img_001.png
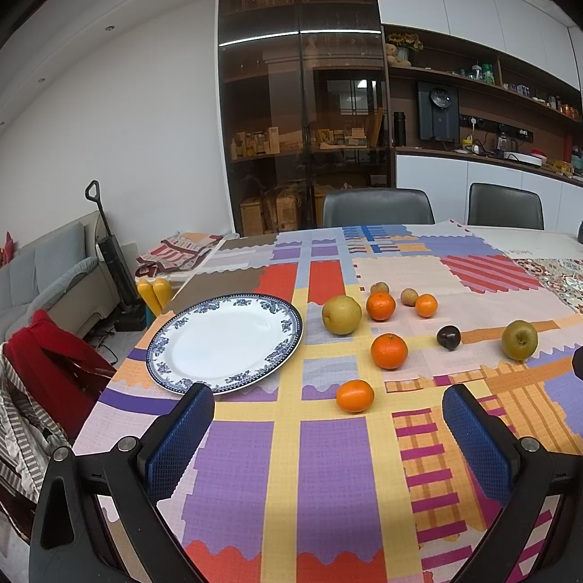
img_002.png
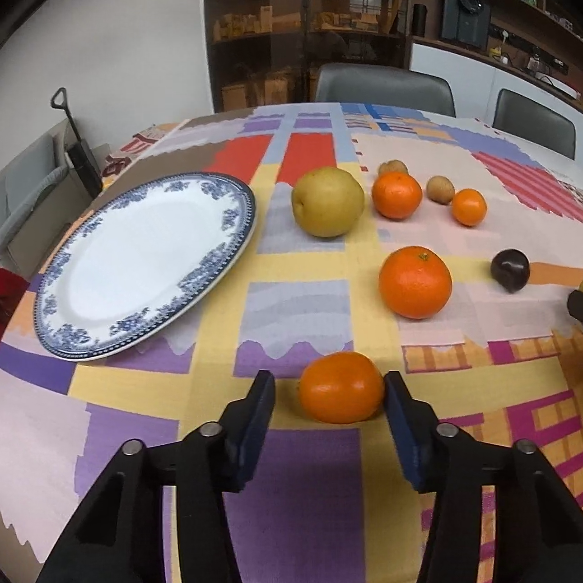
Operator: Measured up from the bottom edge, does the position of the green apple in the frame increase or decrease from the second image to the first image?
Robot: Decrease.
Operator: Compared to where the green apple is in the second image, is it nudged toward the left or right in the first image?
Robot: Right.
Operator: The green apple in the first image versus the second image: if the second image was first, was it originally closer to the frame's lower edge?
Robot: No.
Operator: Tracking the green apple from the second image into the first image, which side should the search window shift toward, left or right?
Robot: Right.
